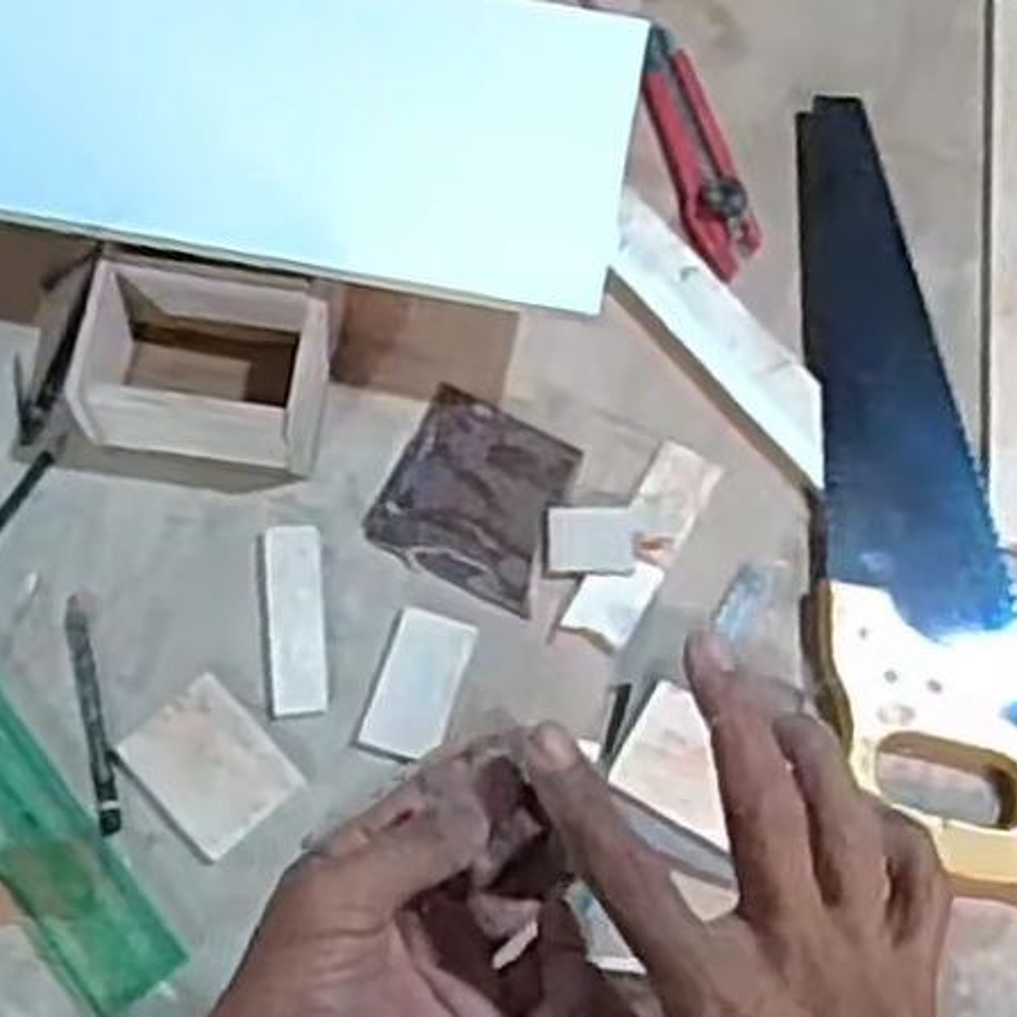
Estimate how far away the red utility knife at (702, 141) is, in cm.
80.6
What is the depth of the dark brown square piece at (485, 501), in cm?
74.8
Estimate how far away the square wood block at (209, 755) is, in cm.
69.5
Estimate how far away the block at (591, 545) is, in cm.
73.4
